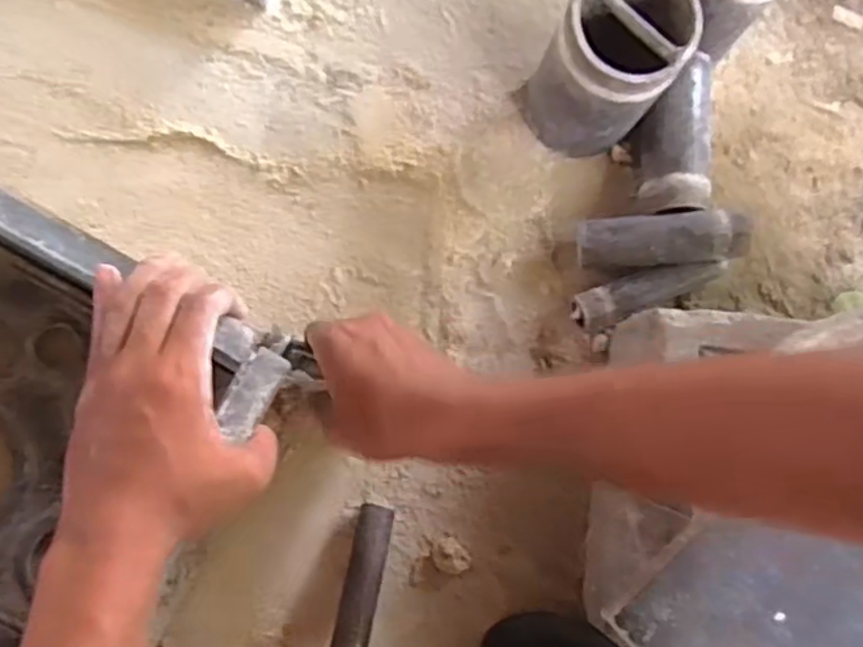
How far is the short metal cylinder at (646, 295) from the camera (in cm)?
51.4
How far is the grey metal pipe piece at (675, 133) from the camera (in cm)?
50.7
